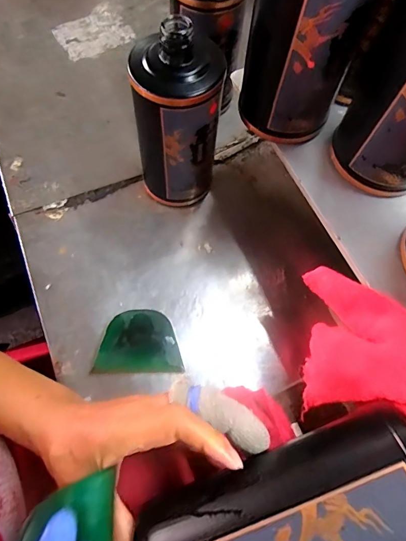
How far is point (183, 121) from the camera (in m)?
0.330
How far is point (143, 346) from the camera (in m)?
0.350
